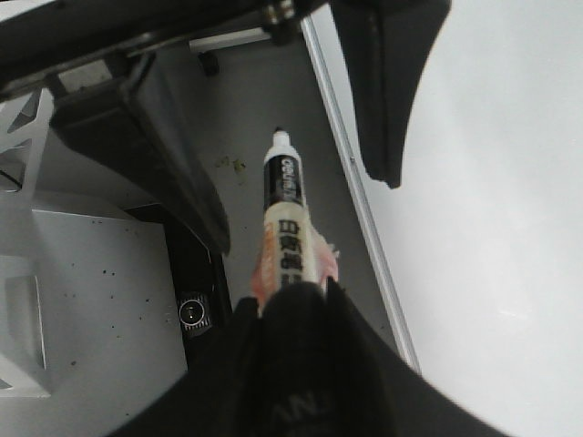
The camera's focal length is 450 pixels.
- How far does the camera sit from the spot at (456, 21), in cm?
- 35.3 cm.
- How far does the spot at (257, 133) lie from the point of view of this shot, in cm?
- 122.4 cm.
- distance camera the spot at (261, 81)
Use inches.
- 49.8 in.
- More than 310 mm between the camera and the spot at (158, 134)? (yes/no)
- No.
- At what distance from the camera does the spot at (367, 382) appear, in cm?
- 7.2 cm.
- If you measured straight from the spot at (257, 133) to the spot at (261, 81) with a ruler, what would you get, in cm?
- 15.8 cm.
